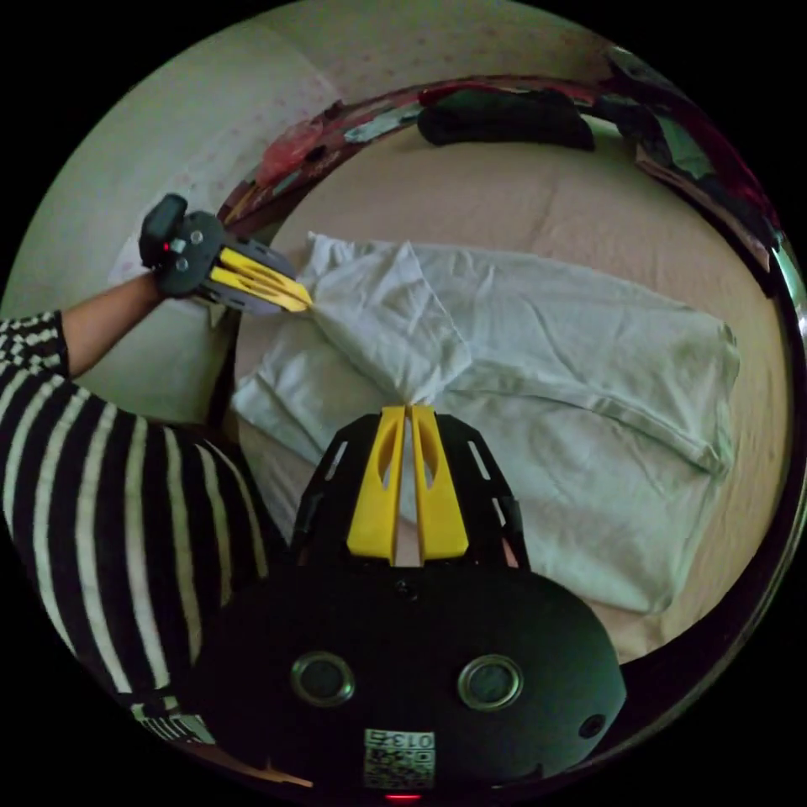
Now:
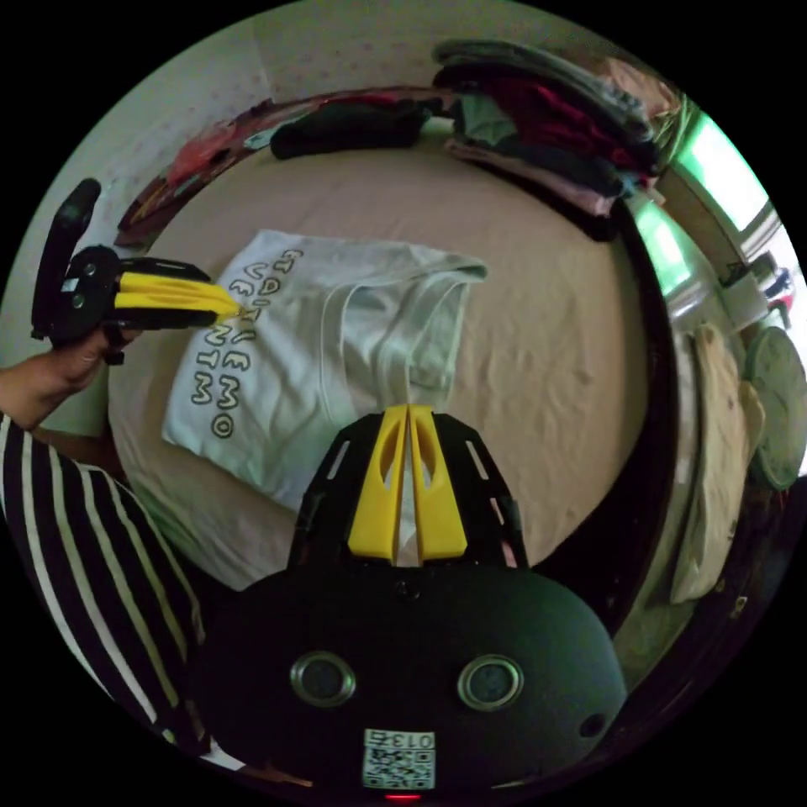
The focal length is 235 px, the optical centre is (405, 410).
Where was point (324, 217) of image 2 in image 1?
[573, 228]
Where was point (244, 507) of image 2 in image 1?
hidden
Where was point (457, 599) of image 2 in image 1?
on the gripper
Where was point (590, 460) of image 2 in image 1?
out of view
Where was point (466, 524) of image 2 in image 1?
on the gripper
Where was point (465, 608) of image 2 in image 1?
on the gripper
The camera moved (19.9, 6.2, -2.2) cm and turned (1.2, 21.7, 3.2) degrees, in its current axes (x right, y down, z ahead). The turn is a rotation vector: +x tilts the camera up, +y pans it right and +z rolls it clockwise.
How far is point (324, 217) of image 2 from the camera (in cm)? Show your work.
Same point in image 1: (573, 228)
Lens distortion: too large to triangulate
Depth by eye ≈ 24.0 cm
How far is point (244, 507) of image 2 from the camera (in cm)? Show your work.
Same point in image 1: hidden, so can't triangulate
Depth by eye ≈ 18.6 cm
